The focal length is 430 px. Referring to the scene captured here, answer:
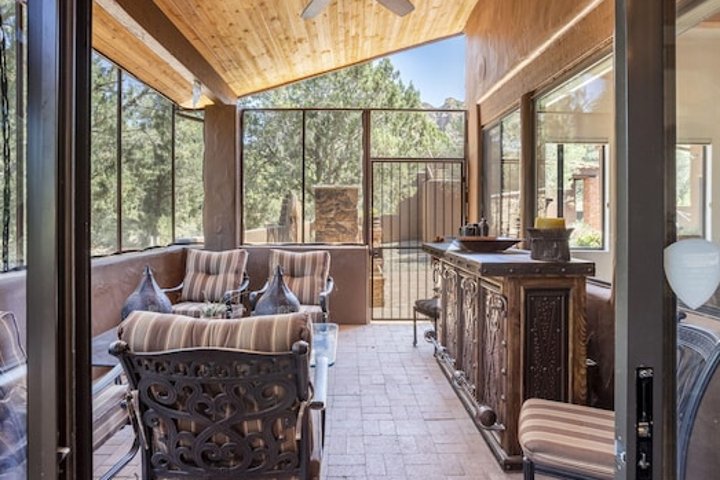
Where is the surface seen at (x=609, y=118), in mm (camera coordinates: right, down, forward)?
(1589, -774, 2748)

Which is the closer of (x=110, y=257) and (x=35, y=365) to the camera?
(x=35, y=365)

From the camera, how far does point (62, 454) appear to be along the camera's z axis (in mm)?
934

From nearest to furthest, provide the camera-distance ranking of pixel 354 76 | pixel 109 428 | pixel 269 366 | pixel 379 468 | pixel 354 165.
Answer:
pixel 269 366 < pixel 109 428 < pixel 379 468 < pixel 354 165 < pixel 354 76

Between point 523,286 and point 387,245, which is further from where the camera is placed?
point 387,245

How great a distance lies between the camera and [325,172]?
5818 mm

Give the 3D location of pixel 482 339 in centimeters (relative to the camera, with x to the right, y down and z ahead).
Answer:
(77, 62, 273)

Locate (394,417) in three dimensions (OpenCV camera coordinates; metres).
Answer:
(0.24, 1.25, 3.09)

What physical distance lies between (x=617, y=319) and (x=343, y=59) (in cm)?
566

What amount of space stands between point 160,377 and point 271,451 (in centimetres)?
45

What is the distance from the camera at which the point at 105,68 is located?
409 cm

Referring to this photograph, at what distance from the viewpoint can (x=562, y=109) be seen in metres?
3.36

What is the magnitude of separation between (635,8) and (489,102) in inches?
161

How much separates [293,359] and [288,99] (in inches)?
262

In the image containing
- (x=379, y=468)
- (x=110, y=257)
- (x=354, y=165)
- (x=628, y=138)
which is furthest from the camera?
(x=354, y=165)

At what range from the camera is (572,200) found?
10.7 ft

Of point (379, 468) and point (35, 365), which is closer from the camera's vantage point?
point (35, 365)

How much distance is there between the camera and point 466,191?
221 inches

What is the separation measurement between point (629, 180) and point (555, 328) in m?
1.63

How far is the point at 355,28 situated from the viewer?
16.3 ft

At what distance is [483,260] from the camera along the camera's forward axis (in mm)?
2432

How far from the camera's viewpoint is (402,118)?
5764mm

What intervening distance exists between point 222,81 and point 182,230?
6.43 ft
